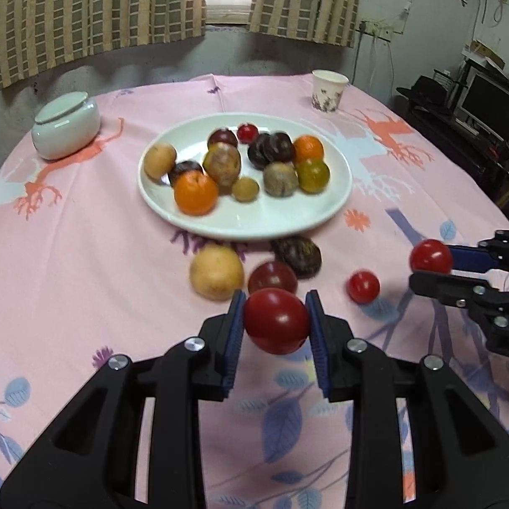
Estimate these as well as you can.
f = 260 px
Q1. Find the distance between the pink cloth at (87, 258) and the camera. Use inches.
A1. Maybe 8.1 in.

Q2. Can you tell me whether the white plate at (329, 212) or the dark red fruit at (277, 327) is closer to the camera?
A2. The dark red fruit is nearer the lens.

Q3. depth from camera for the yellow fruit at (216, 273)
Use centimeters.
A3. The depth is 19.2 cm.

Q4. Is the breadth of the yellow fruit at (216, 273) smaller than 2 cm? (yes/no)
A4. No

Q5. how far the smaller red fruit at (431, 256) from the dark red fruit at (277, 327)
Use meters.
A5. Roughly 0.110 m in a straight line.

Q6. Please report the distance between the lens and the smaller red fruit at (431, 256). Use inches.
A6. Roughly 5.6 in from the viewpoint.

